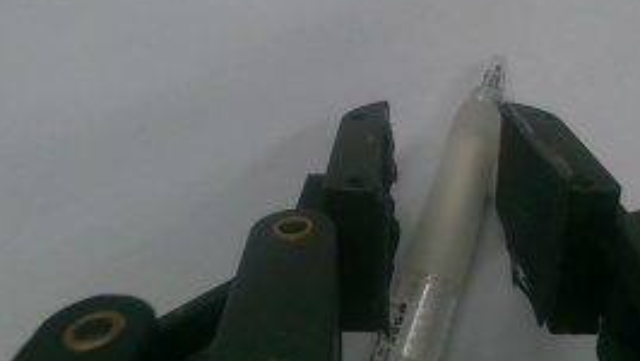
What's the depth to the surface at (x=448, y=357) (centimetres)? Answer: approx. 9.7 centimetres
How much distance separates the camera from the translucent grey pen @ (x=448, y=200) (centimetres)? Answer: approx. 9.6 centimetres
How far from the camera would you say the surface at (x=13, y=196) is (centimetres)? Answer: approx. 12.2 centimetres
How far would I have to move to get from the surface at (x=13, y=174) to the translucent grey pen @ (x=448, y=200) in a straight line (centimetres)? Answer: approx. 9.5 centimetres
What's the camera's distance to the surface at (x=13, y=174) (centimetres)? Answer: approx. 12.4 centimetres
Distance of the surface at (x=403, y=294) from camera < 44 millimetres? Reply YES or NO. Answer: NO
